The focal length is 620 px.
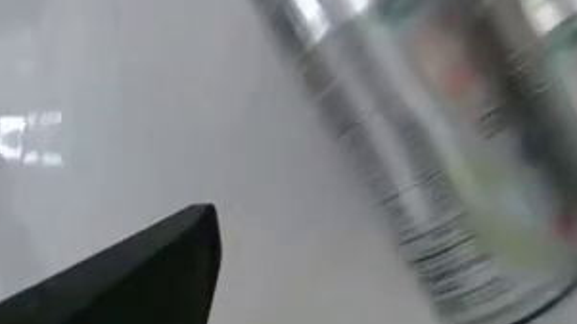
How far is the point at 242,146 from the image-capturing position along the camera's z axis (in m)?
0.269

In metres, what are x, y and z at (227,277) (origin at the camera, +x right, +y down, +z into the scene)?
(-0.024, 0.048, 0.274)

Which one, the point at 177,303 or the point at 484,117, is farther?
the point at 484,117

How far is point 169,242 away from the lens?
0.092 m

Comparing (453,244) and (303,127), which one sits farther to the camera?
(303,127)

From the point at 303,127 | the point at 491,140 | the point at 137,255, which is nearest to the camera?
the point at 137,255

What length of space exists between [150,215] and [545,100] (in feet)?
0.577

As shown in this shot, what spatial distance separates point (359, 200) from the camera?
0.254 metres

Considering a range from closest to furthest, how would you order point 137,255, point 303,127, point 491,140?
1. point 137,255
2. point 491,140
3. point 303,127

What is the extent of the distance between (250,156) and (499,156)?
117 mm

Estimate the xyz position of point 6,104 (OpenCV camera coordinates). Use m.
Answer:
(-0.125, -0.027, 0.305)

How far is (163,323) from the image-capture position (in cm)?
9.0

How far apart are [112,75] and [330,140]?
0.336 feet

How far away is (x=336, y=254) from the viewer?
0.258 metres

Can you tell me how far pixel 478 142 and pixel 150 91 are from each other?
0.510 ft

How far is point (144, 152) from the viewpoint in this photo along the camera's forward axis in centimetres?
28.4

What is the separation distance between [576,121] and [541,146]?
1.9 centimetres

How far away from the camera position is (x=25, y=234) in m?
0.304

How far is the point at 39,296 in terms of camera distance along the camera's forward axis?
0.078 m

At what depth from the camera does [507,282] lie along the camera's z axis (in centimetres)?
18.3

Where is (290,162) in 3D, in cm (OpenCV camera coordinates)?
(0.2, 0.0, 26.3)

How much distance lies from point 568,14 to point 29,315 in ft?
0.514

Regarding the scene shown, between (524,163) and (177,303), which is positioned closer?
(177,303)
